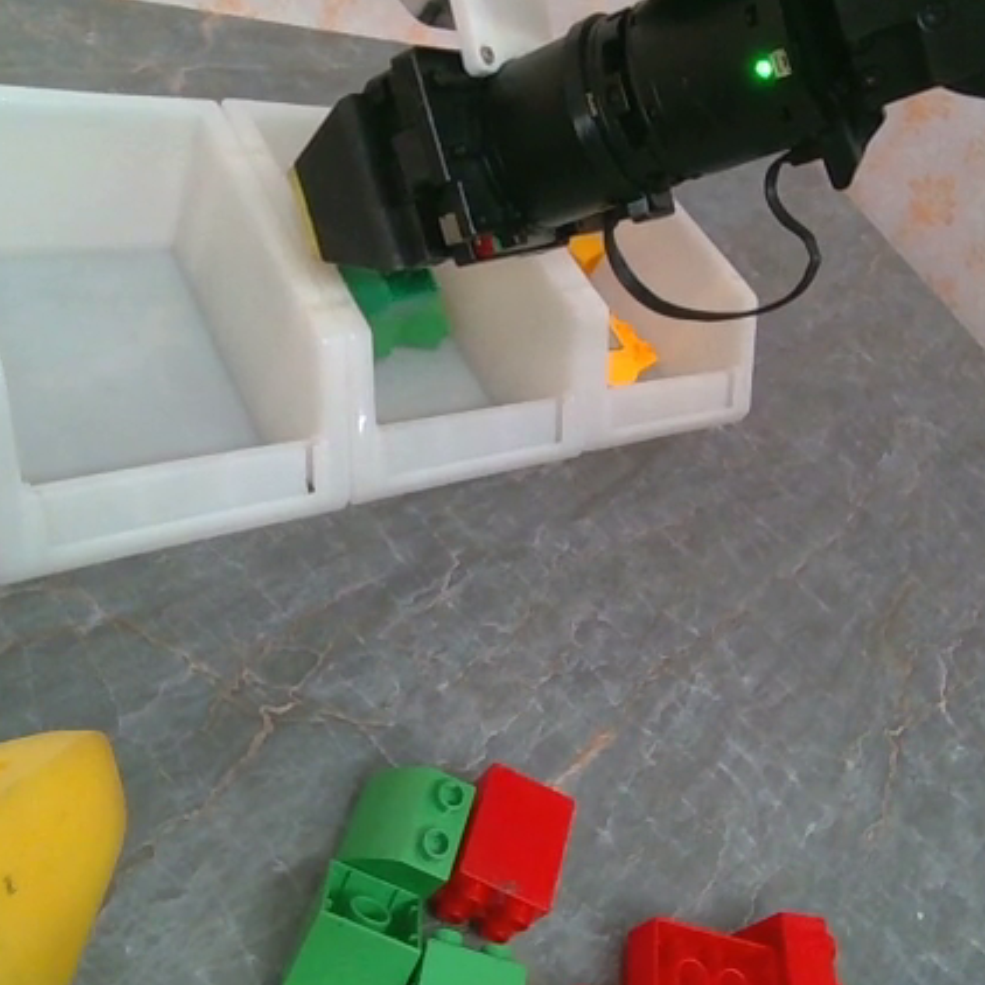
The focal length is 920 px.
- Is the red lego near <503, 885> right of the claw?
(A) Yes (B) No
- B
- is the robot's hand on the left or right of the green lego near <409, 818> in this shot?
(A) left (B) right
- B
